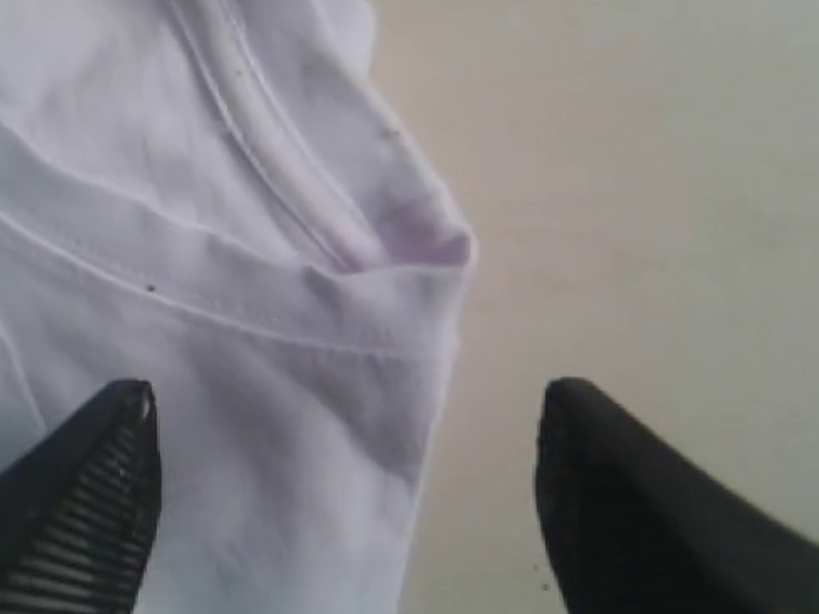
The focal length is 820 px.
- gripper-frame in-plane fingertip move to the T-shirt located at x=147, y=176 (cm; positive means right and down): -3.8, -2.6
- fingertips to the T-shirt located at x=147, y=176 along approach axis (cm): 4.5
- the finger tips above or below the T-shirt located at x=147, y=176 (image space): below
